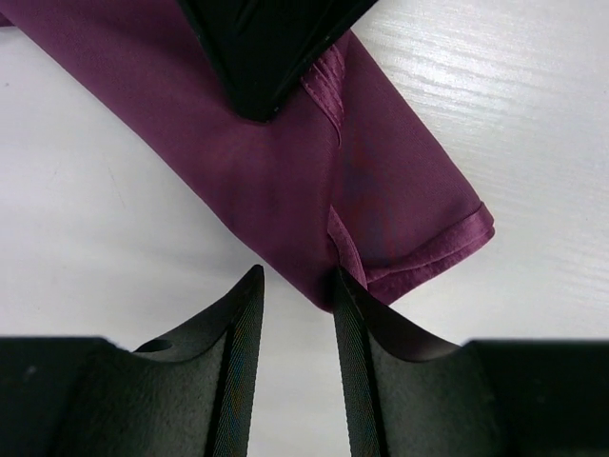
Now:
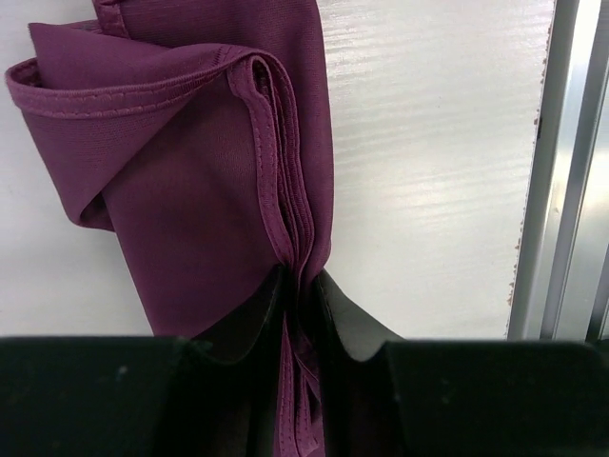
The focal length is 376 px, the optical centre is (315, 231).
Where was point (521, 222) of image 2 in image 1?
out of view
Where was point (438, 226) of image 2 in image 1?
out of view
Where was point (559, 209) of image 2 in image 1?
out of view
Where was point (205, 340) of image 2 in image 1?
on the gripper
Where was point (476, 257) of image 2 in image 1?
out of view
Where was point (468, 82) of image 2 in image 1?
out of view
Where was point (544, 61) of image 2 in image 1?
out of view
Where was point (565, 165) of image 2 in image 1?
out of view
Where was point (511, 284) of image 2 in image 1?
out of view
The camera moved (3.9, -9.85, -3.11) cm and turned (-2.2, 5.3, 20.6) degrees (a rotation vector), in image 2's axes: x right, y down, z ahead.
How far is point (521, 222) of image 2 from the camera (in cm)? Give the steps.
Same point in image 1: out of view, so can't triangulate
Depth: about 18.0 cm
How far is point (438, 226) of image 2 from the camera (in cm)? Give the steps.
Same point in image 1: out of view, so can't triangulate
Depth: about 17.5 cm
